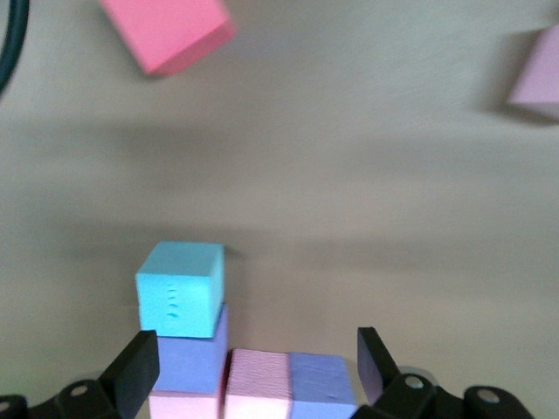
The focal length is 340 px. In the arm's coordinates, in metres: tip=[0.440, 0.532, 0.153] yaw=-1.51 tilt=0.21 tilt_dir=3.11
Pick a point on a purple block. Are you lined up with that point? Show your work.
Purple block: at (190, 362)
Spot straight below the gripper: (271, 220)
Gap right in the picture ≈ -0.071 m
Gap up in the picture ≈ -0.111 m
Picture right, in the arm's axes = (cos(yaw), sin(yaw)) = (cos(-1.51), sin(-1.51)) = (0.061, -0.998)
Picture up, in the arm's axes = (-sin(yaw), cos(yaw)) = (0.998, 0.061)
Move = gap right · picture right + gap up · picture up = -0.071 · (0.061, -0.998) + (-0.111) · (0.998, 0.061) = (-0.115, 0.064) m
New position = tip + move = (0.440, 0.532) + (-0.115, 0.064) = (0.325, 0.596) m
Length of the move = √((-0.115)² + 0.064²) = 0.132 m
Lined up (within 0.02 m)? 0.132 ≥ 0.02, so no
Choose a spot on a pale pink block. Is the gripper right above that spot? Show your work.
Pale pink block: at (258, 388)
Spot straight below the gripper: (271, 220)
Gap right in the picture ≈ -0.013 m
Gap up in the picture ≈ -0.152 m
Picture right, in the arm's axes = (cos(yaw), sin(yaw)) = (cos(-1.51), sin(-1.51)) = (0.061, -0.998)
Picture up, in the arm's axes = (-sin(yaw), cos(yaw)) = (0.998, 0.061)
Move = gap right · picture right + gap up · picture up = -0.013 · (0.061, -0.998) + (-0.152) · (0.998, 0.061) = (-0.152, 0.004) m
New position = tip + move = (0.440, 0.532) + (-0.152, 0.004) = (0.288, 0.536) m
Length of the move = √((-0.152)² + 0.004²) = 0.152 m
Lined up (within 0.02 m)? 0.152 ≥ 0.02, so no
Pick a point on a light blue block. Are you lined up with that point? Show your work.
Light blue block: at (179, 279)
Spot straight below the gripper: (271, 220)
Gap right in the picture ≈ -0.071 m
Gap up in the picture ≈ -0.027 m
Picture right, in the arm's axes = (cos(yaw), sin(yaw)) = (cos(-1.51), sin(-1.51)) = (0.061, -0.998)
Picture up, in the arm's axes = (-sin(yaw), cos(yaw)) = (0.998, 0.061)
Move = gap right · picture right + gap up · picture up = -0.071 · (0.061, -0.998) + (-0.027) · (0.998, 0.061) = (-0.031, 0.069) m
New position = tip + move = (0.440, 0.532) + (-0.031, 0.069) = (0.409, 0.601) m
Length of the move = √((-0.031)² + 0.069²) = 0.076 m
Lined up (within 0.02 m)? 0.076 ≥ 0.02, so no
